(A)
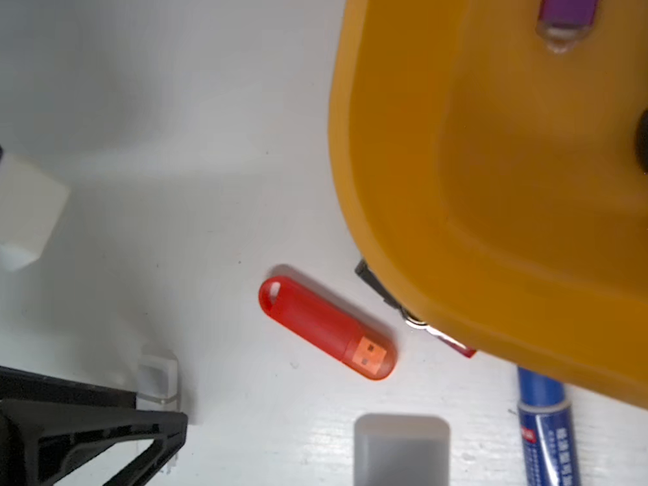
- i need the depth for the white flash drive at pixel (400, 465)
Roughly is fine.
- 8cm
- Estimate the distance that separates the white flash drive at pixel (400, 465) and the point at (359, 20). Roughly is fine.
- 9cm
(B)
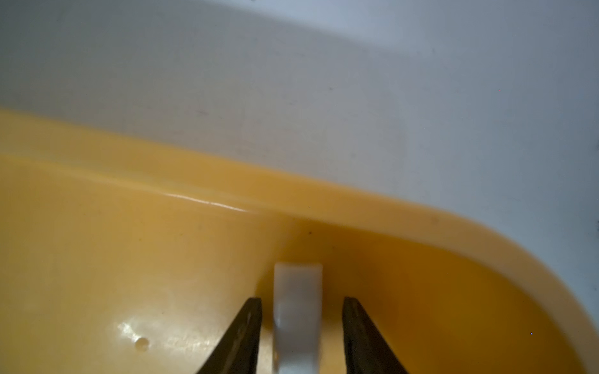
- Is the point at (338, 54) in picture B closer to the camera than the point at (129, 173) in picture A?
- yes
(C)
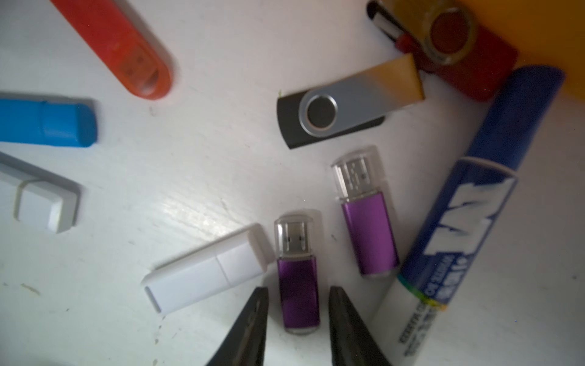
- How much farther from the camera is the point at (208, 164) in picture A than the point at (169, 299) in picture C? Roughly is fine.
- 11cm
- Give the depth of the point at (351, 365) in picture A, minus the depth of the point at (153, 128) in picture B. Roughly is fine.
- 8cm
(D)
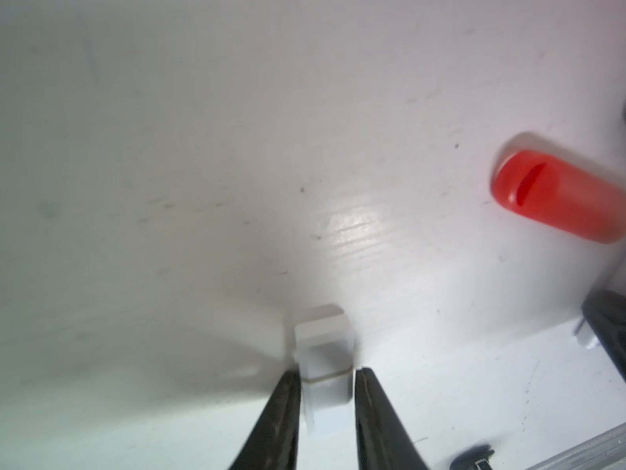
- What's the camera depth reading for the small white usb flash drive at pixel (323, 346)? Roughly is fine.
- 8cm
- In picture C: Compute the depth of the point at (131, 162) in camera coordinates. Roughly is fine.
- 9cm
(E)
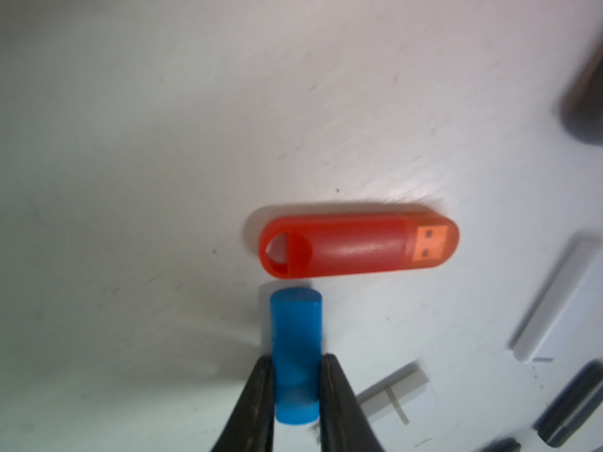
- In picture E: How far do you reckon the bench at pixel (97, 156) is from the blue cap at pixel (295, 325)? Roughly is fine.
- 7cm
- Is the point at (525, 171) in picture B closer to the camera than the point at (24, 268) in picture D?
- no
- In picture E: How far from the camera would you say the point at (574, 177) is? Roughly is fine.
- 9cm
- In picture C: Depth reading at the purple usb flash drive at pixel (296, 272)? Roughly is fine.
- 9cm
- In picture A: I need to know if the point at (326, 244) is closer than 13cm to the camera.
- no
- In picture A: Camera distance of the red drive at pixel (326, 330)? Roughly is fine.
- 17cm
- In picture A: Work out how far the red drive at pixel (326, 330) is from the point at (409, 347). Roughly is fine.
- 4cm
